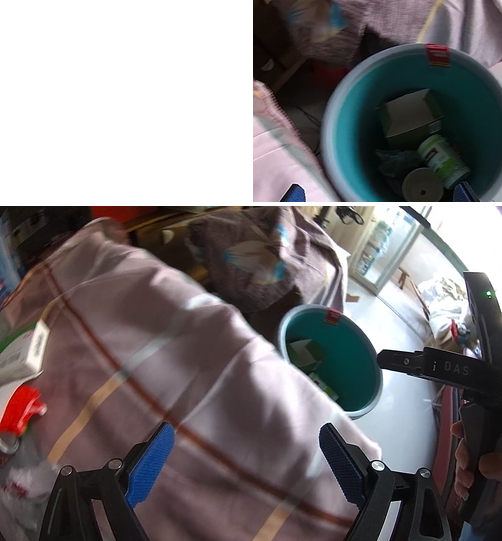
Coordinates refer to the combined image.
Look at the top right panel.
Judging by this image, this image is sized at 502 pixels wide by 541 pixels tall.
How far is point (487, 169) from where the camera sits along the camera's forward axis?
0.260 meters

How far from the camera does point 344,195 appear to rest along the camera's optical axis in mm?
223

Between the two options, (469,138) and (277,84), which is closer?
(469,138)

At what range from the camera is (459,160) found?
333 millimetres

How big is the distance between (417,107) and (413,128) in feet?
0.128

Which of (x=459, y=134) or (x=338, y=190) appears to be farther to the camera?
(x=459, y=134)

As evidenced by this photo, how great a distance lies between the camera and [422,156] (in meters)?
0.360

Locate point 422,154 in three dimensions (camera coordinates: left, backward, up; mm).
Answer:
(-76, -361, -90)

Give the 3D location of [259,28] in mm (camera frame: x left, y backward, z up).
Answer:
(341, -551, 221)

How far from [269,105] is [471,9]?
40.4 centimetres

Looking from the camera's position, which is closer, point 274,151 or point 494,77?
point 274,151

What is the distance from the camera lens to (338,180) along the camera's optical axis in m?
0.234

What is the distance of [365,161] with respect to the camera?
35.6 centimetres

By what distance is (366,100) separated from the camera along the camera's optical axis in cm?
34.0

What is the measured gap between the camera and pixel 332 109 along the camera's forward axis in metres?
0.276

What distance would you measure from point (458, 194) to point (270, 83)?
73.0 centimetres

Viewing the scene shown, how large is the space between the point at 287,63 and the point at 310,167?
0.571m
